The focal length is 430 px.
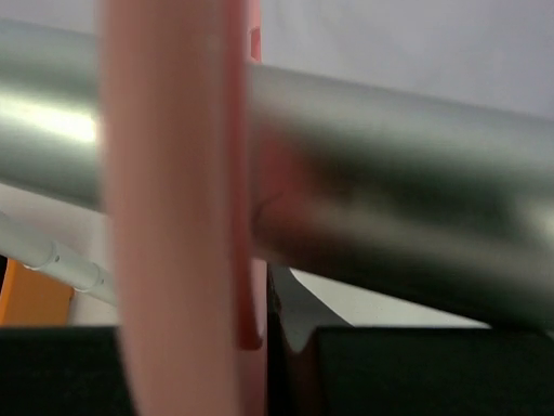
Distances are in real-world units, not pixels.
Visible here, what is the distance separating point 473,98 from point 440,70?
58 millimetres

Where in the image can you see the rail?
[413, 191]

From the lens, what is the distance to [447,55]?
1.362ft

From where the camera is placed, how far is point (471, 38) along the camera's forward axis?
389mm

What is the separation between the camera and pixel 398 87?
0.473 meters

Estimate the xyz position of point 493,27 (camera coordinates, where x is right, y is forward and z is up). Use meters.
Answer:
(0.190, 0.373, 0.158)

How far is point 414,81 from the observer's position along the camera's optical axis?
45.8cm

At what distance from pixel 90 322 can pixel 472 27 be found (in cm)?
55.1

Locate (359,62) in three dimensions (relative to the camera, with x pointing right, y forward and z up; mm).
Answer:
(87, 444, 153)

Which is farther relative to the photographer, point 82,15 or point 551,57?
point 82,15

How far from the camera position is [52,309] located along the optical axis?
492mm

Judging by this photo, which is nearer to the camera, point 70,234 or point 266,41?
point 266,41

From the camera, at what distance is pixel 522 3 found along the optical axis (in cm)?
34.6

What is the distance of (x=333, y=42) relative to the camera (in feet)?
1.393

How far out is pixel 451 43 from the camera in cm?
39.9

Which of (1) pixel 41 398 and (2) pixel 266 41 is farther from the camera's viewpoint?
(2) pixel 266 41

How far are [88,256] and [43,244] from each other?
363 mm

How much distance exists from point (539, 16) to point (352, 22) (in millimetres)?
153
